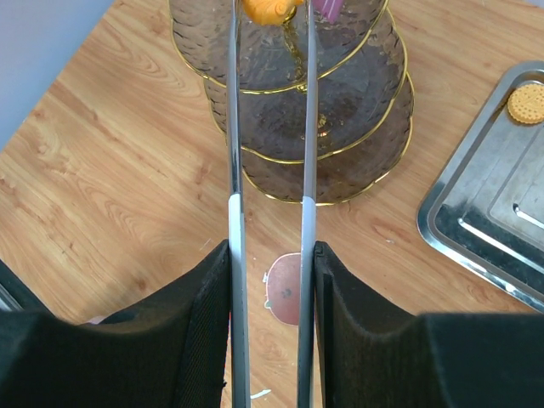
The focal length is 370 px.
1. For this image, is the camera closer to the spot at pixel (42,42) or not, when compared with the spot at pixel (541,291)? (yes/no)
no
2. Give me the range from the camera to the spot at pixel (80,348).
~4.4 cm
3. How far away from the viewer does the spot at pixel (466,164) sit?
~42.3 cm
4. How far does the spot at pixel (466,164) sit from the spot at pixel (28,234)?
~62.3 cm
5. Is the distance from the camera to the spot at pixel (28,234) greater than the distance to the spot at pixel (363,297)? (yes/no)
yes
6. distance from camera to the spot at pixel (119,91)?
~57.5 cm
